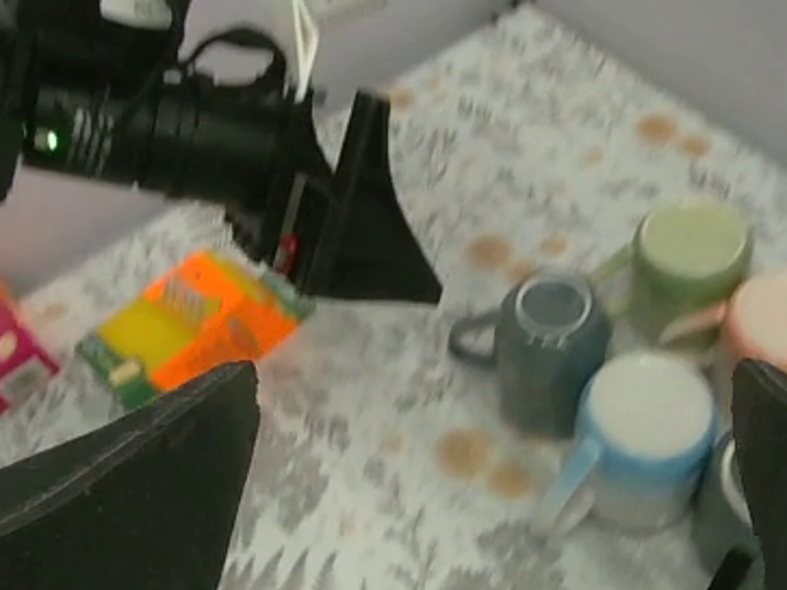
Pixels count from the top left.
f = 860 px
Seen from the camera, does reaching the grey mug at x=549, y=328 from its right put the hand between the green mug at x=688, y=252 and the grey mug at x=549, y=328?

yes

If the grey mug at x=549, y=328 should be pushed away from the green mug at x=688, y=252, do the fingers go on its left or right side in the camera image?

right

